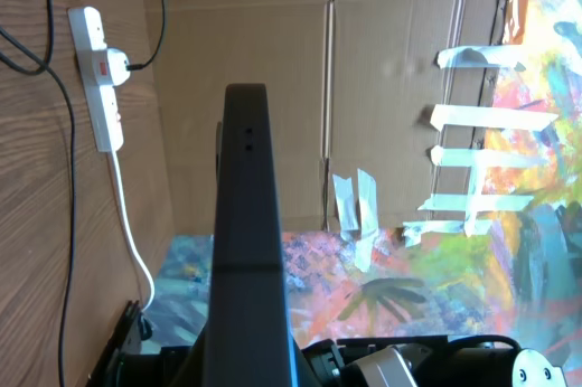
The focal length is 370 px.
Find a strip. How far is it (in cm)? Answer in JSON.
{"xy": [498, 118], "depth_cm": 95.8}
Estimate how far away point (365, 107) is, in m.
0.94
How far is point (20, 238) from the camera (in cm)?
37.6
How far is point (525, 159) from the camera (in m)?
1.01
